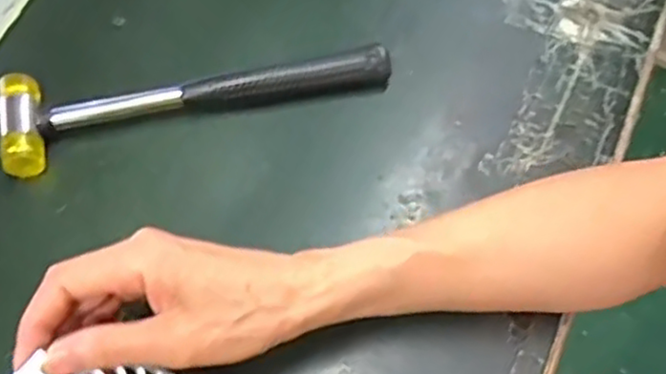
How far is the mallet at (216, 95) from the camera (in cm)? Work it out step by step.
Edges: (0, 107), (390, 78)
Actual size ≈ 24.8 cm
Apparent size = √((390 - 0)² + (107 - 78)²) = 391 px
Focal length ≈ 690 px
Depth = focal length × actual size / apparent size = 690 × 24.8 / 391 = 43.8 cm
